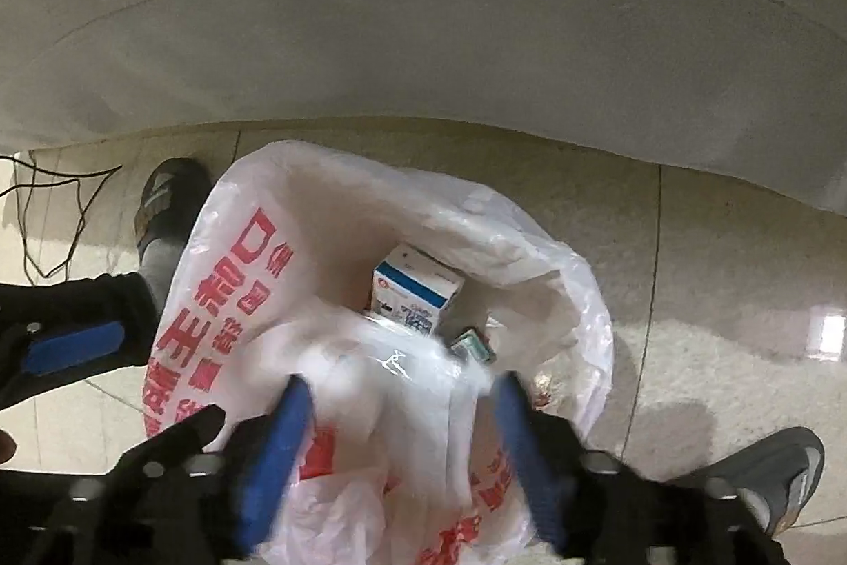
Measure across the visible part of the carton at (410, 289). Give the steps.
Real size: about 6.6 cm
Edge pixels: (374, 269), (446, 310)
Size in pixels = sqrt((446 - 374)^2 + (310 - 269)^2) = 83 px
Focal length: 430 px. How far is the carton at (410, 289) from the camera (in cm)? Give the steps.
Depth = focal length * real size / size in pixels = 430 * 6.6 / 83 = 34.2 cm
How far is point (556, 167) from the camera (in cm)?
39.9
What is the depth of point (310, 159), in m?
0.210
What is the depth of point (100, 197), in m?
0.551
